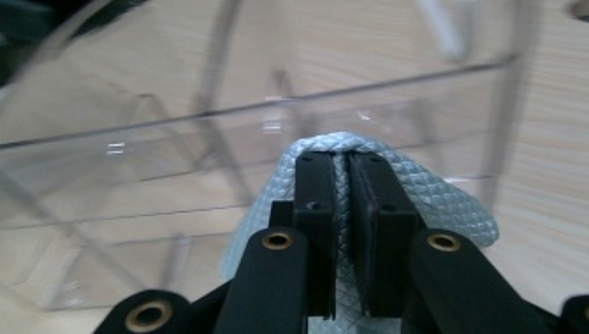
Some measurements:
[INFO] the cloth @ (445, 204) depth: 10 centimeters
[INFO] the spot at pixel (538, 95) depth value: 25 centimeters
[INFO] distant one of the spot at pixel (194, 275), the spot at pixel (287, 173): The spot at pixel (194, 275)
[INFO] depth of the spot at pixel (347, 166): 11 centimeters
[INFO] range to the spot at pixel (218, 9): 48 centimeters
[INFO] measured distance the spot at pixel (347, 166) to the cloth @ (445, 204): 3 centimeters
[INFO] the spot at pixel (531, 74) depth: 26 centimeters
